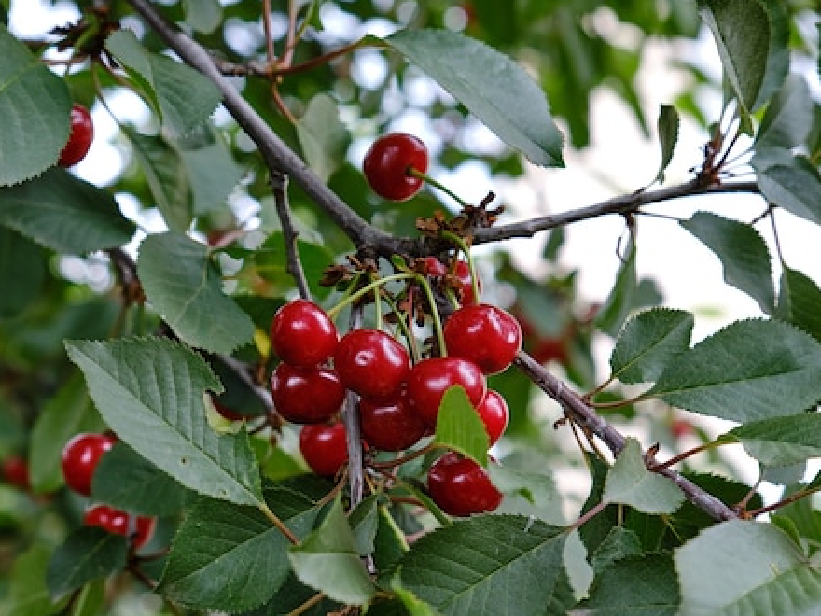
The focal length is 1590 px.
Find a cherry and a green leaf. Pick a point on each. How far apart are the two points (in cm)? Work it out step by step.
Cherry: pixel (441, 381), depth ~ 38.5 cm
Green leaf: pixel (166, 413), depth ~ 38.4 cm
Difference in the image plane ~ 6.7 cm
Depth difference = 38.5 - 38.4 = 0.1 cm
Straight-line distance = sqrt(difference in the image plane**2 + depth difference**2) = sqrt(6.7**2 + 0.1**2) = 6.7 cm
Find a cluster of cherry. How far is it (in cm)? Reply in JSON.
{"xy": [83, 484], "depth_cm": 54.8}
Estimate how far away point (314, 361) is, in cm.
41.1
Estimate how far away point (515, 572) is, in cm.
38.0
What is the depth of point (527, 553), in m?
0.383
